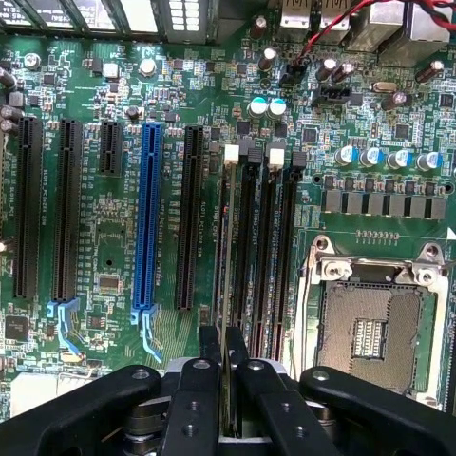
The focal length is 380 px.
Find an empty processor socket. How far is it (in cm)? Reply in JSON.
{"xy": [373, 327], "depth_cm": 19.0}
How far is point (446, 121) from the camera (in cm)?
18.6
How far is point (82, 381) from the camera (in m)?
0.19
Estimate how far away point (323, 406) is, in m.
0.10
